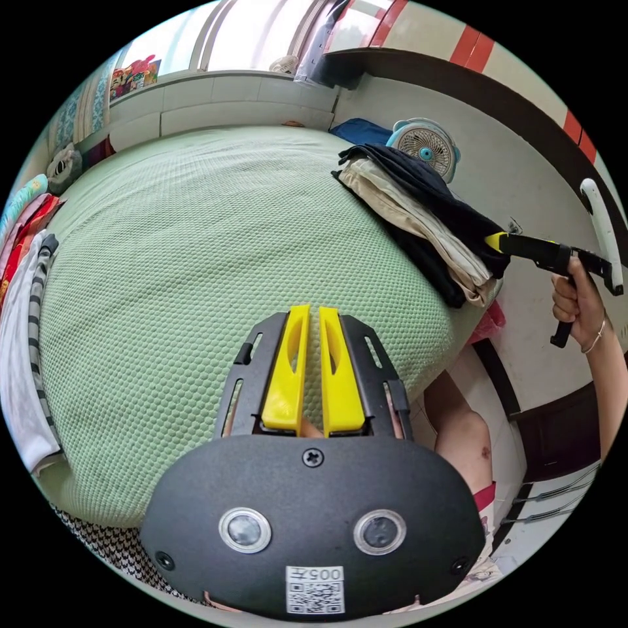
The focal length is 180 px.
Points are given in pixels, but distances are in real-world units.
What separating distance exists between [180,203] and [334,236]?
0.251 metres

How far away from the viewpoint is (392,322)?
188 millimetres

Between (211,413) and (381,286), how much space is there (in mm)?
213

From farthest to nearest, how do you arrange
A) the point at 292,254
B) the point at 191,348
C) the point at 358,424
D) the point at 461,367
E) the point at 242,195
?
the point at 461,367 → the point at 242,195 → the point at 292,254 → the point at 191,348 → the point at 358,424

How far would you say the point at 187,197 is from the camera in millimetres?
215

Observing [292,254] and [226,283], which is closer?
[226,283]

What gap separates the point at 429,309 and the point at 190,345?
26.7 cm

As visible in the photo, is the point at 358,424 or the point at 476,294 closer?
the point at 358,424

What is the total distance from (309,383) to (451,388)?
1.691 feet

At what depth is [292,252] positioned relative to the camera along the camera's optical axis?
20.5cm

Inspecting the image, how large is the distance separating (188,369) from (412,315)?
23.4 cm

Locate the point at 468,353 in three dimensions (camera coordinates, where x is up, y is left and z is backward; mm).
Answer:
(-212, -917, -871)

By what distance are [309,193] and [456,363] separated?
1047 mm

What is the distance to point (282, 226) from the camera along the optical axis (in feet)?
0.731

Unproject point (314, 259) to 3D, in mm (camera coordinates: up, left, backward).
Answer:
(69, 3, -207)

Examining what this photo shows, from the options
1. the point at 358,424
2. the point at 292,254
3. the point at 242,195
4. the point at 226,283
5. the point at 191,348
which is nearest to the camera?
the point at 358,424

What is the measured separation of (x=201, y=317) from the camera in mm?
145

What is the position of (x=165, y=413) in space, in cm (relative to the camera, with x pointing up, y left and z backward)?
(-7.4, 11.9, -10.3)

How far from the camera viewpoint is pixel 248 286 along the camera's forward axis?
0.171m

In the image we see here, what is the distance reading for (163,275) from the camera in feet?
0.498

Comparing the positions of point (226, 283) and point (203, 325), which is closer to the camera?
point (203, 325)

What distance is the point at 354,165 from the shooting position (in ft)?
0.785

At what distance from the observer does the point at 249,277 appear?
177mm
